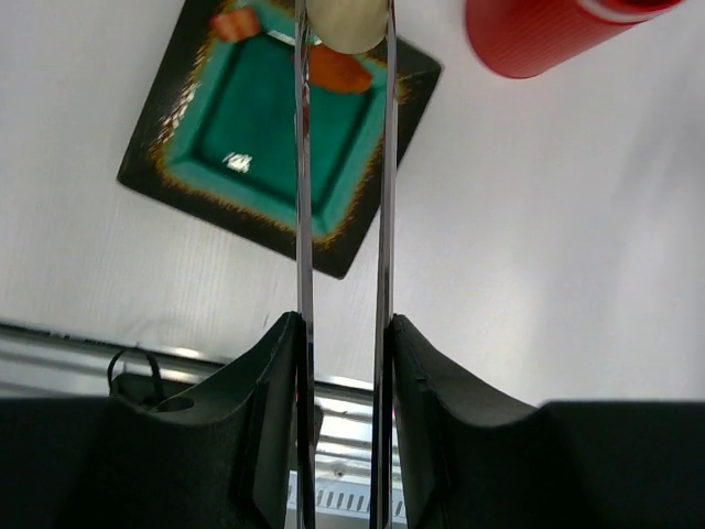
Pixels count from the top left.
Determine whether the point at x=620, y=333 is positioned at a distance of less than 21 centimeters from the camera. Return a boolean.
False
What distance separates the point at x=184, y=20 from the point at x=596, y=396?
53.3 centimeters.
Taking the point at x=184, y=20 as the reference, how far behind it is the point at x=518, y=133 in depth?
7.4 centimeters.
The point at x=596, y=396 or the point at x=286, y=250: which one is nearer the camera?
The point at x=286, y=250.
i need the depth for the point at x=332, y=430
43.0 centimeters.
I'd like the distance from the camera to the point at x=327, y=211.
38.0 centimeters.
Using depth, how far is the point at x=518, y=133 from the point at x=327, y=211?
19.4 centimeters.
